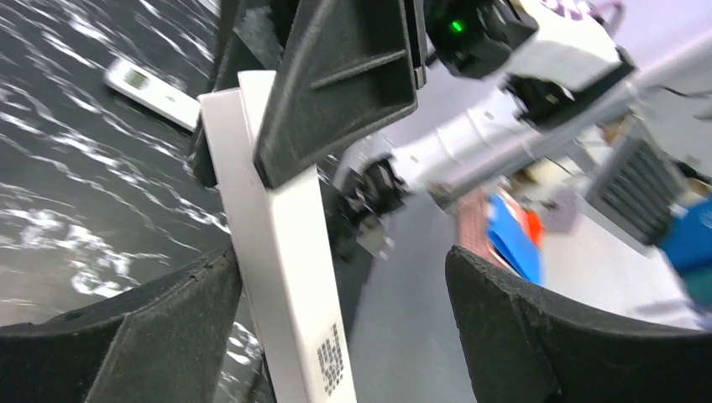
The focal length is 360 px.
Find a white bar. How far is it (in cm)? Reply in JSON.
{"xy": [275, 217], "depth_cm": 11.8}
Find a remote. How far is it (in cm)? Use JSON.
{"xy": [134, 83], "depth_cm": 48.0}
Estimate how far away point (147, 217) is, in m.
0.433
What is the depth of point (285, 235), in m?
0.123
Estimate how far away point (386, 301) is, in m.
0.641
